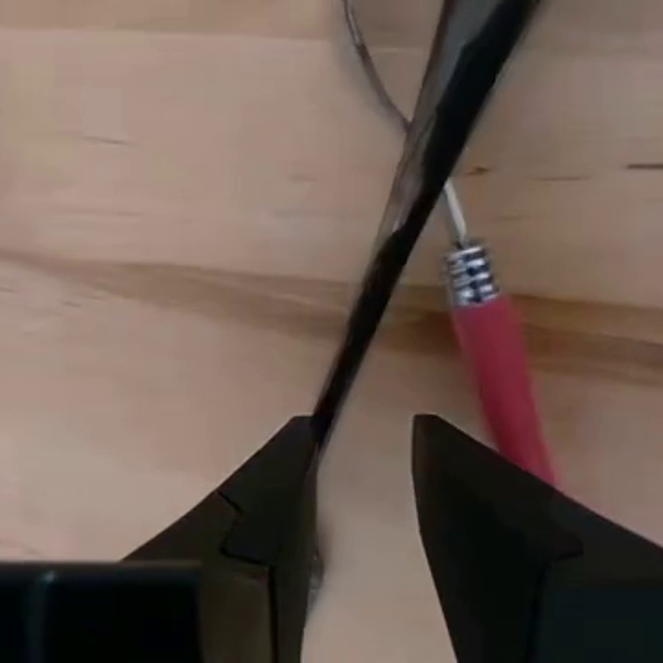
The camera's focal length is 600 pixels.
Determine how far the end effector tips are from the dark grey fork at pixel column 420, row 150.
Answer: around 5.2 cm
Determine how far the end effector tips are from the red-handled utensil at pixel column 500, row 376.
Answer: around 2.5 cm
